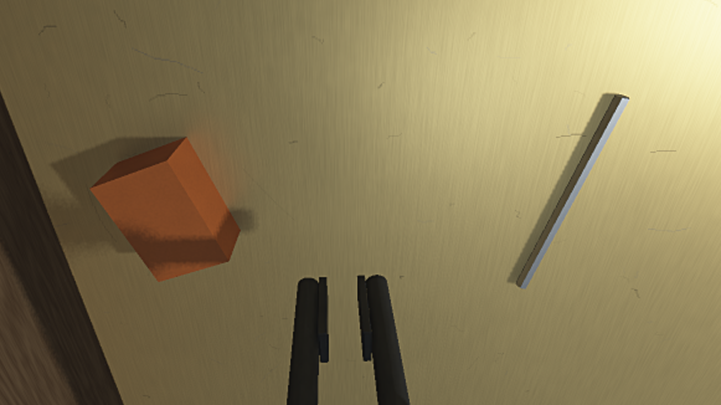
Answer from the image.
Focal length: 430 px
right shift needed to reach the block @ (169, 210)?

no

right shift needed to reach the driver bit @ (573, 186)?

yes

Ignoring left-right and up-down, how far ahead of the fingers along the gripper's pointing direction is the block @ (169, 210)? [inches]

0.9 in

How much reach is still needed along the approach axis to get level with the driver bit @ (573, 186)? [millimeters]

32 mm

